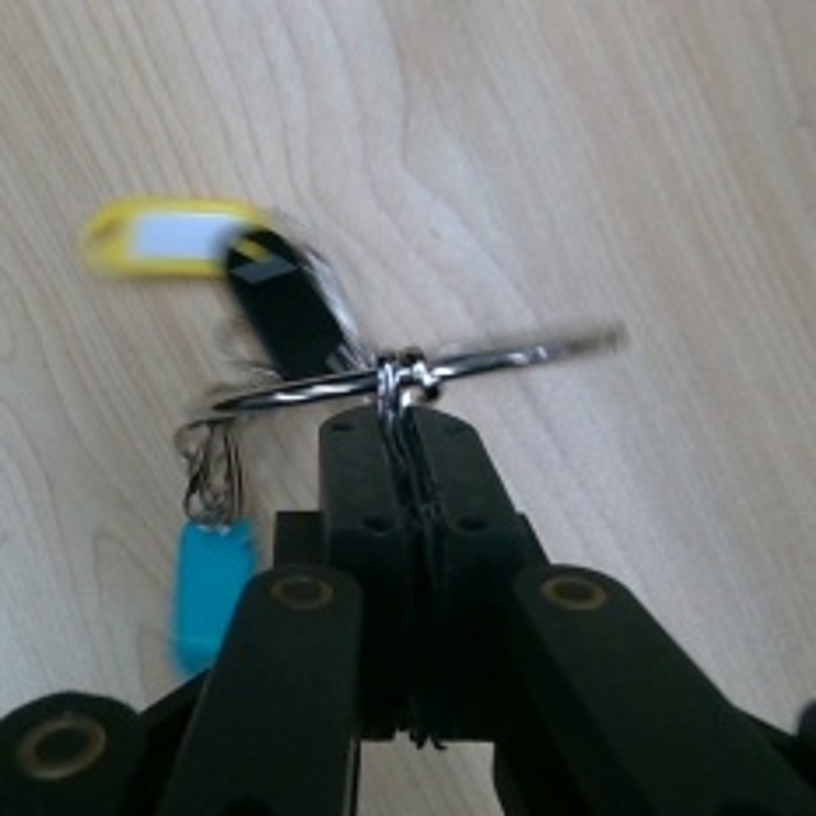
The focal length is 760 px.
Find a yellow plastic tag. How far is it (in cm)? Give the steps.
Position in the image: (152, 236)
Endpoints: (82, 236), (232, 236)
Size in pixels = 232 - 82 = 150 px
Actual size ≈ 4.0 cm
Distance = focal length × actual size / size in pixels = 760 × 4.0 / 150 = 20.3 cm
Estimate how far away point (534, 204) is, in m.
0.198
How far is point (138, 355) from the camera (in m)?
0.201
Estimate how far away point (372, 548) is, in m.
0.081
